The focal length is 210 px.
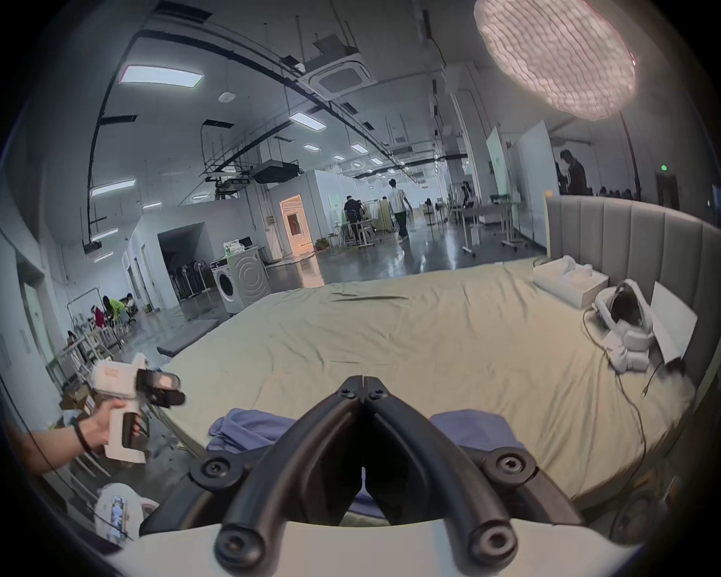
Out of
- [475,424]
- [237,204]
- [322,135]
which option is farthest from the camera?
[237,204]

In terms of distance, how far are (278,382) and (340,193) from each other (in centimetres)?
790.9

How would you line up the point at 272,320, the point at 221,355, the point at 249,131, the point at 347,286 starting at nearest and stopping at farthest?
the point at 221,355 → the point at 272,320 → the point at 347,286 → the point at 249,131

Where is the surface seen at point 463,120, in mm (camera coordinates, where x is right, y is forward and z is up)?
(2848, 4238, 4642)

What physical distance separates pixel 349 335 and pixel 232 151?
813.5cm

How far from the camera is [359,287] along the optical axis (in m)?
1.18

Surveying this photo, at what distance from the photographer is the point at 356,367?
1.812 feet

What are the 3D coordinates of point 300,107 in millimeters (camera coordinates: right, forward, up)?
(-1581, 4132, 4737)

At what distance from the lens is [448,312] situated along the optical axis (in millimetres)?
705

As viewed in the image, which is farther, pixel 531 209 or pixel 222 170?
pixel 222 170

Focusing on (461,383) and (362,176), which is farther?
(362,176)

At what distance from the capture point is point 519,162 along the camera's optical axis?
255.3cm

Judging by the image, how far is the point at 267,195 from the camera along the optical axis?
730.3cm

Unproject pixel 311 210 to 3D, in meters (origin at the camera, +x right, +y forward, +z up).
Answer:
(-1.733, 7.150, 2.790)

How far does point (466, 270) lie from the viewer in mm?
1058

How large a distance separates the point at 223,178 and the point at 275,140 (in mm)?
2302

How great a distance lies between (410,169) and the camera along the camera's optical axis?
6498mm

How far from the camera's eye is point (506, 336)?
1.623ft

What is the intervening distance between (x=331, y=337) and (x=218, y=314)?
3249mm

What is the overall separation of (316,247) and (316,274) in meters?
3.43

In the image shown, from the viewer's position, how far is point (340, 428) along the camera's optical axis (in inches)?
2.81

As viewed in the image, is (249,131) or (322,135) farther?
(322,135)

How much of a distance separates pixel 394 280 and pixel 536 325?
767 mm
